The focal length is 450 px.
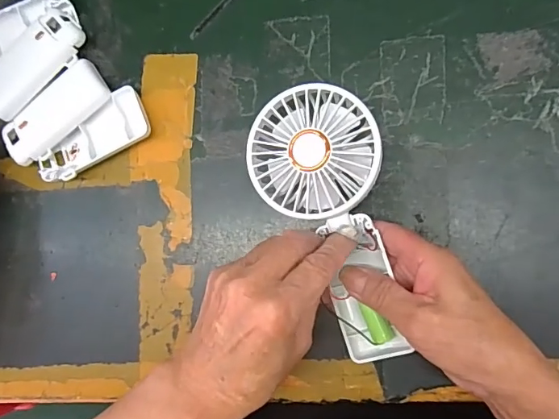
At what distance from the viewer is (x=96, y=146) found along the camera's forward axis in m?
0.356

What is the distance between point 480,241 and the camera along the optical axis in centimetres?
31.7

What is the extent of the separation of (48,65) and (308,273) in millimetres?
264

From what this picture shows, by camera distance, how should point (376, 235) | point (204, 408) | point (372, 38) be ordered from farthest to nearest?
point (372, 38)
point (376, 235)
point (204, 408)

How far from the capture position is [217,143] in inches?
13.86

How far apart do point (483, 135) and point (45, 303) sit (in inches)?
14.32

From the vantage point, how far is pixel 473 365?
248mm

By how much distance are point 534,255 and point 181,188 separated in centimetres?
26.0

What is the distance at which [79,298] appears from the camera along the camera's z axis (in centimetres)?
36.7

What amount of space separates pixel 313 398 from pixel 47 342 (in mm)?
220

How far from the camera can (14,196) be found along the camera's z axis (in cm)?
37.3

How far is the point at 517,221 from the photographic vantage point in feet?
1.027

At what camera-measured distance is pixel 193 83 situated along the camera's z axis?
0.356 meters

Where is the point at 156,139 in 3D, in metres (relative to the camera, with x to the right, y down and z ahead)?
(-0.097, -0.055, 0.358)

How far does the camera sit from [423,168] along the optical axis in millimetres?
326

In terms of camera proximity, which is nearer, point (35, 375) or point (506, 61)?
point (506, 61)

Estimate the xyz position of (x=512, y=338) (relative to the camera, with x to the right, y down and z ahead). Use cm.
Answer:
(12.8, 7.1, 25.0)

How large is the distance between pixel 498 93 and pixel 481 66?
23mm

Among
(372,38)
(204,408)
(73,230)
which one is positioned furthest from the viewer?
(73,230)

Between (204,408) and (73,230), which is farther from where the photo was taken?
(73,230)

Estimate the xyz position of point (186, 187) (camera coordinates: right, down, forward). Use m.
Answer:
(-0.073, -0.017, 0.354)

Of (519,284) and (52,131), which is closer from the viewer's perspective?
(519,284)

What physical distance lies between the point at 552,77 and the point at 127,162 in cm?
31.9
